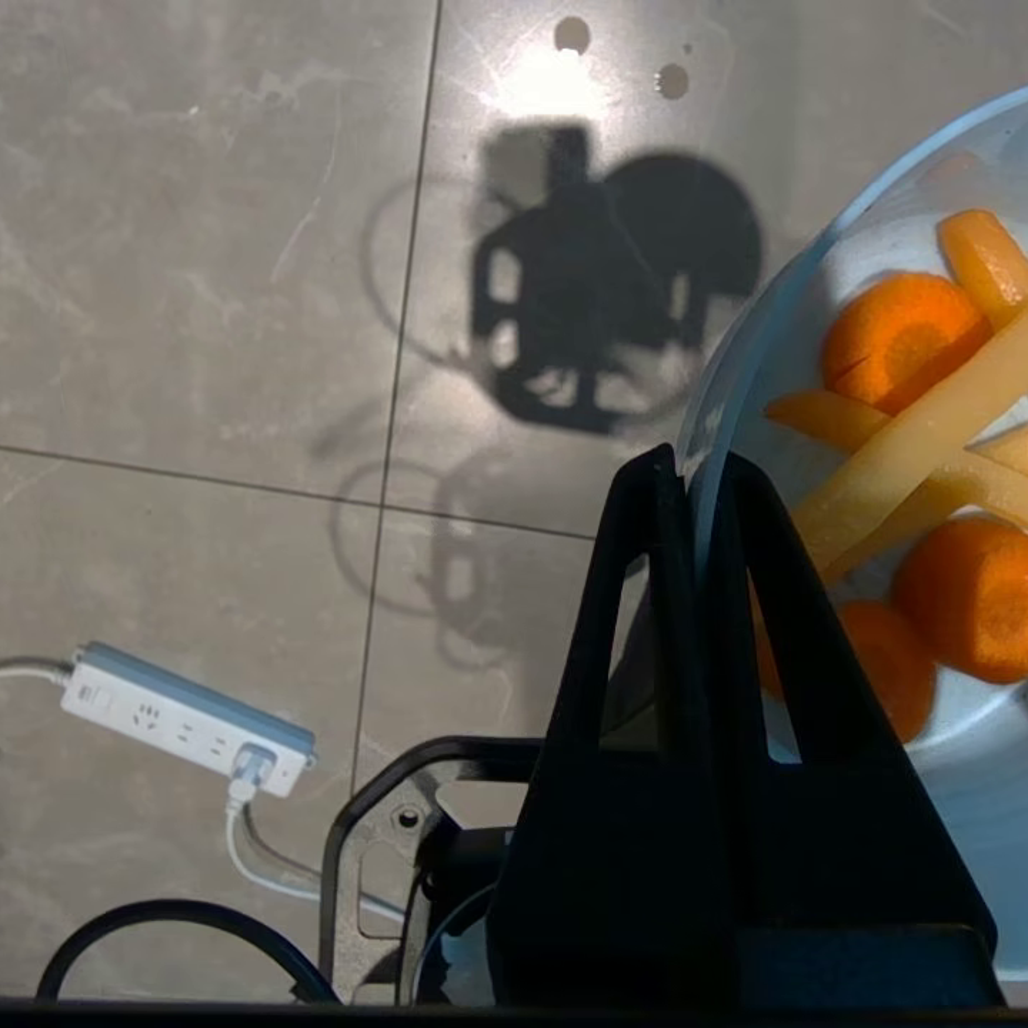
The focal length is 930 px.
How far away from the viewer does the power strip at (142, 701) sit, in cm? 79 centimetres or so.
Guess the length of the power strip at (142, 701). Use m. around 0.21 metres
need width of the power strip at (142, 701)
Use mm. Close to 62 millimetres.
